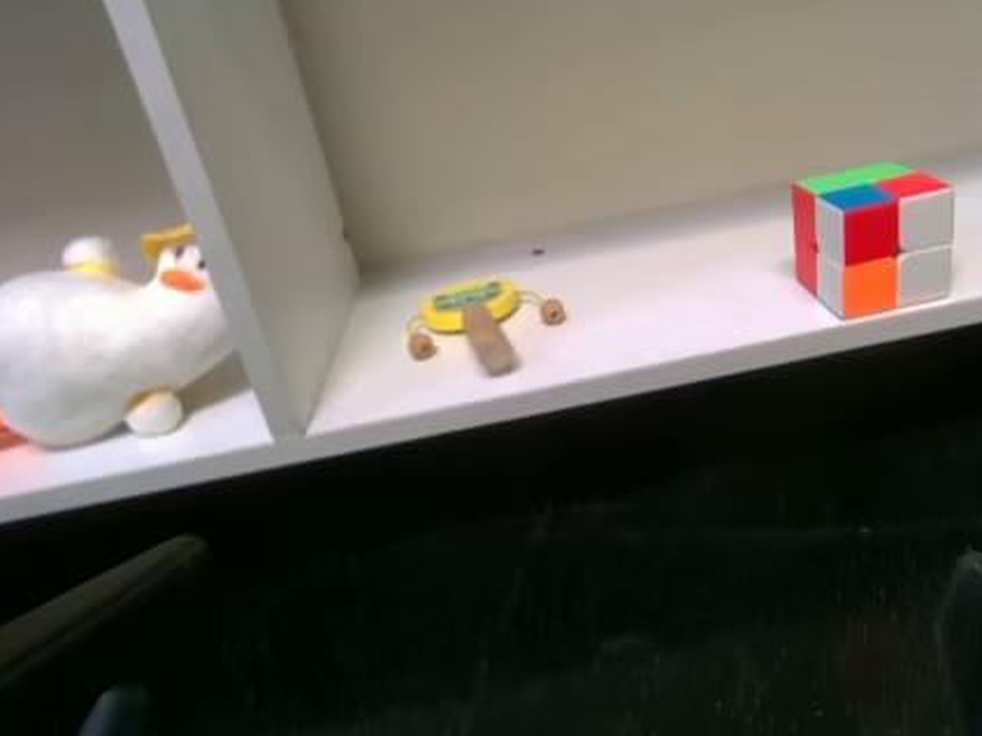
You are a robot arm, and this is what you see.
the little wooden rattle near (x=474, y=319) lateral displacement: left 5.7 cm
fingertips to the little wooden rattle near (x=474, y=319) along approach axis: 25.4 cm
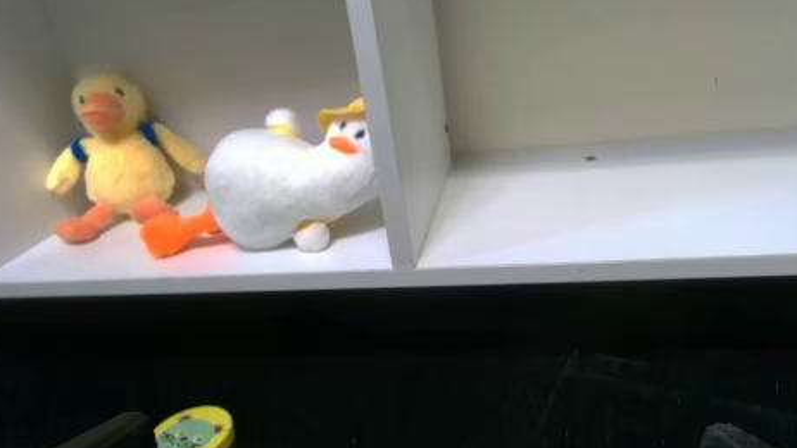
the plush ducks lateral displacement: left 9.3 cm
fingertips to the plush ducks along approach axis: 25.3 cm
